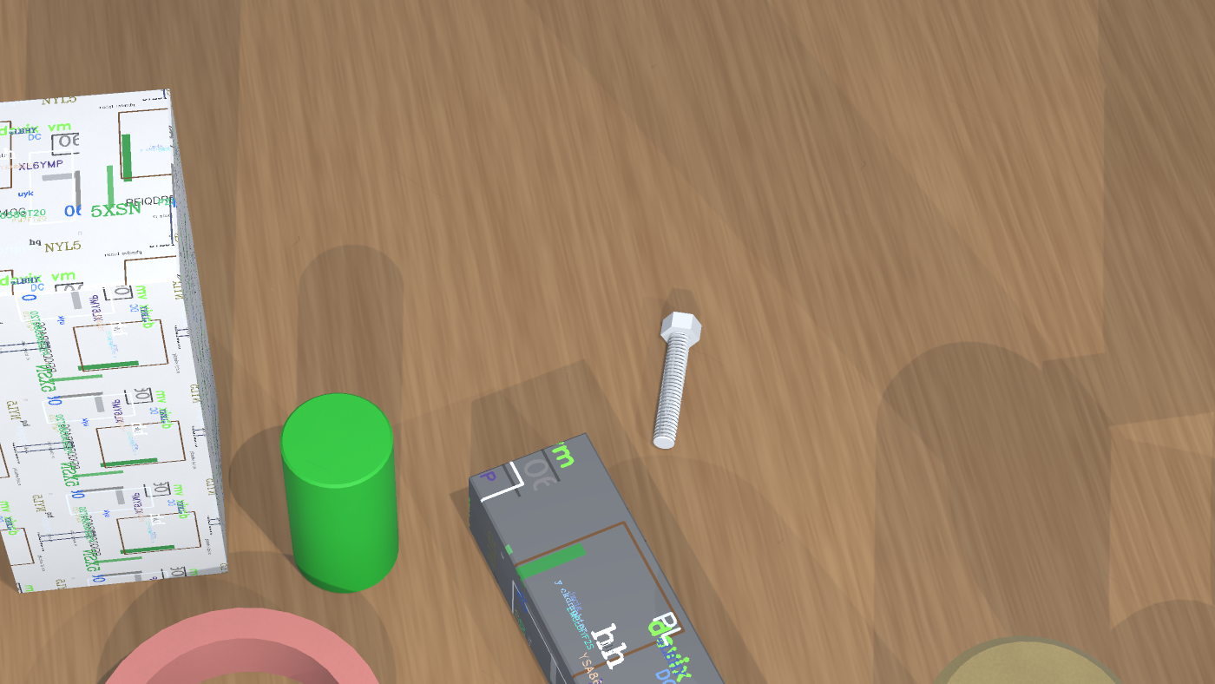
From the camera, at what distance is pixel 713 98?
1.041 m

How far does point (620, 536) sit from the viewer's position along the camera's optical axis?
88.6cm

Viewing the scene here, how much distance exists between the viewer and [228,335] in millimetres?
969

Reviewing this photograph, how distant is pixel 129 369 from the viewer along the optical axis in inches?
31.60

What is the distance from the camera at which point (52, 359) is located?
79.3 centimetres

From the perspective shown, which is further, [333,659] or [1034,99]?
[1034,99]

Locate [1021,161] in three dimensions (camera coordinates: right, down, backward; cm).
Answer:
(16.1, -7.0, -102.9)

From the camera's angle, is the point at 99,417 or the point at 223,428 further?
the point at 223,428

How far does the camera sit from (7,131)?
0.796 metres

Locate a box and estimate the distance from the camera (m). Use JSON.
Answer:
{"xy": [102, 350], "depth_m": 0.793}

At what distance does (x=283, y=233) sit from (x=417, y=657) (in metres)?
0.187

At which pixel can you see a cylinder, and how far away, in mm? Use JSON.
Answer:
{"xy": [340, 491], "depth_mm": 853}

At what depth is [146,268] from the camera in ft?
2.526

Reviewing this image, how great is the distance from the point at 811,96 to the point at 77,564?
1.135ft

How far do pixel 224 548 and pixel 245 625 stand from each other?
35 millimetres

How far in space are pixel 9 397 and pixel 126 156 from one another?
0.083 metres

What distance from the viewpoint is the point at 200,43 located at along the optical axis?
1.047m

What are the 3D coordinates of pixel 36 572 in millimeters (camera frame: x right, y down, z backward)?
(-194, 78, -894)

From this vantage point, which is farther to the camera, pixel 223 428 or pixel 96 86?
pixel 96 86
